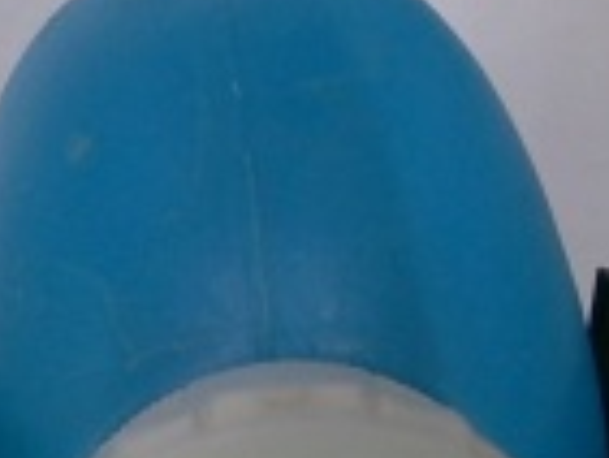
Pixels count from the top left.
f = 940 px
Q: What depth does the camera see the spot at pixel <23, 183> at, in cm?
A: Roughly 9.1 cm.
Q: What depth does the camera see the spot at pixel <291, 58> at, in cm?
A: Roughly 9.4 cm.
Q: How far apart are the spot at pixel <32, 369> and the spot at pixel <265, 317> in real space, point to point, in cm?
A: Roughly 2.2 cm.
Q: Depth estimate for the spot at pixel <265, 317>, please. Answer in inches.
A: Roughly 3.1 in.
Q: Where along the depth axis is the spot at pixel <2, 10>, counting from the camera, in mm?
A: Roughly 222 mm.
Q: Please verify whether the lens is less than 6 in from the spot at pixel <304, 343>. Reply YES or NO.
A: YES.
